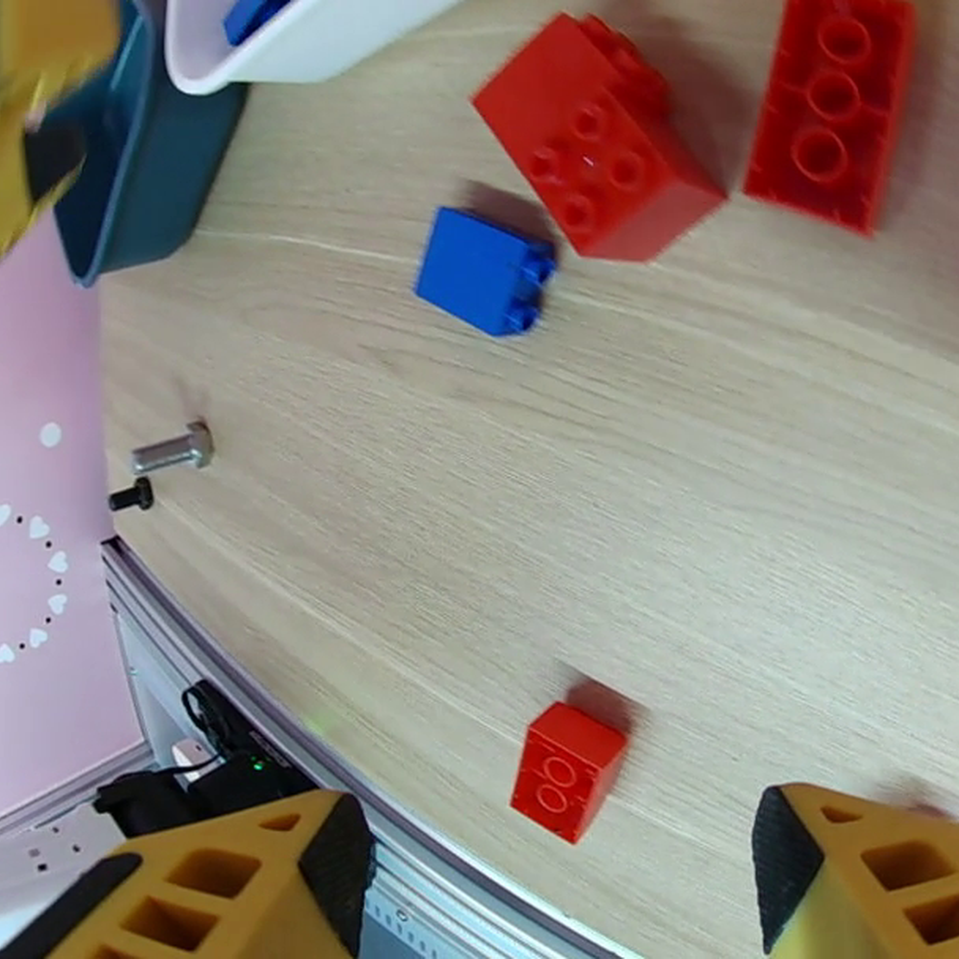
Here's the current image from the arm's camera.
For alignment with the metal bolt at <172, 453>, the direction of travel is left.
The forward distance from the fingertips along the tool axis to the metal bolt at <172, 453> is 24.5 cm.
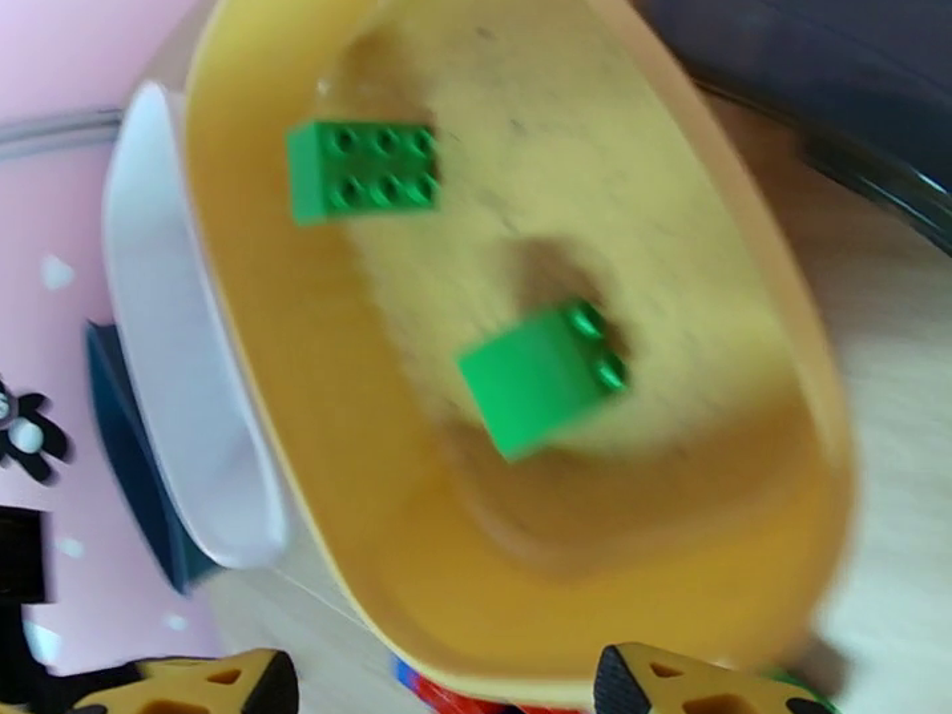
For alignment with the white plastic tray at <174, 355>, the direction of travel is left.
The forward distance from the fingertips along the tool axis to the shallow yellow plastic tray at <327, 501> is 9.1 cm.
